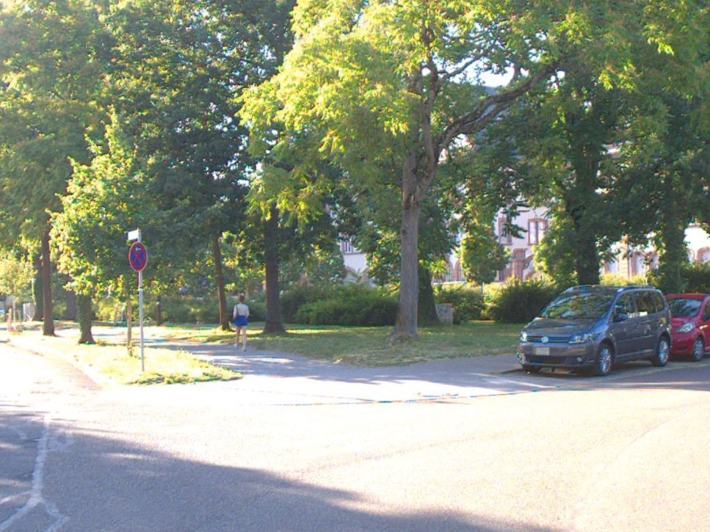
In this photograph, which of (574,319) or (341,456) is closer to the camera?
(341,456)

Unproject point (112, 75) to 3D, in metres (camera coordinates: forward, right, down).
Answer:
(44.32, -9.05, -6.76)

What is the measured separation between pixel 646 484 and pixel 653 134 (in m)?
29.4

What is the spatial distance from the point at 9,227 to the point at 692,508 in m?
43.0

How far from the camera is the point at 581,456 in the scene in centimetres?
1125

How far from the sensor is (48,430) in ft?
45.8

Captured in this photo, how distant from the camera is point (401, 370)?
23.9 meters

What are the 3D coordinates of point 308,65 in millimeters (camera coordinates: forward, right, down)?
(24607, -972, -3943)

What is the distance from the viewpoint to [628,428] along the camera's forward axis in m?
13.3

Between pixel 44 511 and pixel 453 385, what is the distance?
42.3ft

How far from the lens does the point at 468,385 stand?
814 inches

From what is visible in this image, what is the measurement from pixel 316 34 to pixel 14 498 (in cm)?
1763

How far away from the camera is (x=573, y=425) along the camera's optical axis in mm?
13624

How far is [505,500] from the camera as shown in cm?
876

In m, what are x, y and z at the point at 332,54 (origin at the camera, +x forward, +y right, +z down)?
(24.64, -0.48, -4.17)

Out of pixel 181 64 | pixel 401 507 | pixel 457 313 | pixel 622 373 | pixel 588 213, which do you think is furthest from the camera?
pixel 457 313

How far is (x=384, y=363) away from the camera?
2537 centimetres

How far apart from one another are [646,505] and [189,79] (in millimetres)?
40459

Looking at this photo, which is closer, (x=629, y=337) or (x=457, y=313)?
(x=629, y=337)

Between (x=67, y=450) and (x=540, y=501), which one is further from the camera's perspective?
(x=67, y=450)

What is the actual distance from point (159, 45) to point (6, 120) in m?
7.12

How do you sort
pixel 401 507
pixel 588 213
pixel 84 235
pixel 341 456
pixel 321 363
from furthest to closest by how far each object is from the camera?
pixel 588 213, pixel 84 235, pixel 321 363, pixel 341 456, pixel 401 507

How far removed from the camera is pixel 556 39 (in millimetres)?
24770
